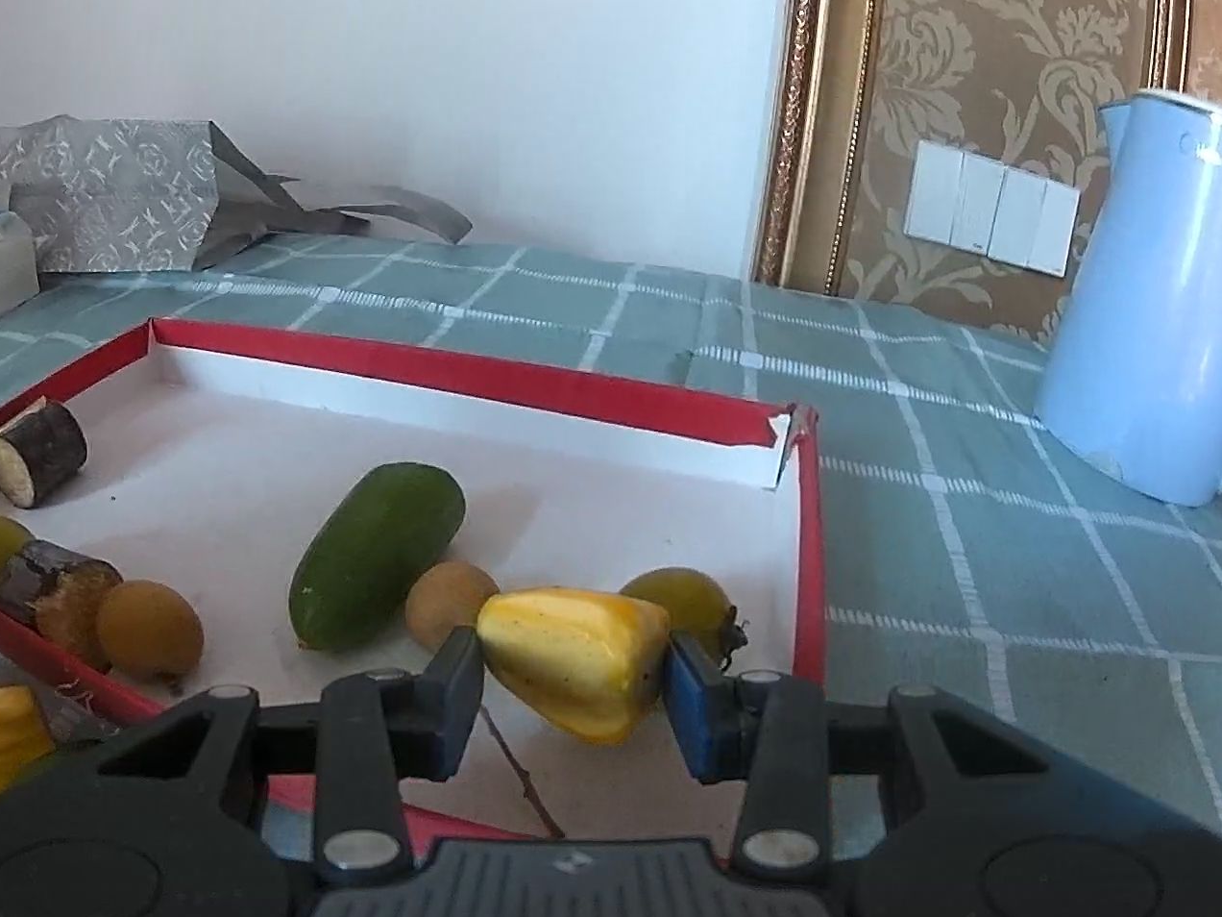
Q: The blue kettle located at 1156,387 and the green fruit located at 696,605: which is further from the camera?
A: the blue kettle
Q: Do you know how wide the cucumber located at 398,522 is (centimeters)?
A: 3.2 centimeters
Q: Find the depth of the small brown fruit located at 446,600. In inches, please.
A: 7.4 inches
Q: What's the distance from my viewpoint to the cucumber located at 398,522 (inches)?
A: 8.1 inches
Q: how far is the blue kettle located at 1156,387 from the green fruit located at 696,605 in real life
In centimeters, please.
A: 33.6 centimeters
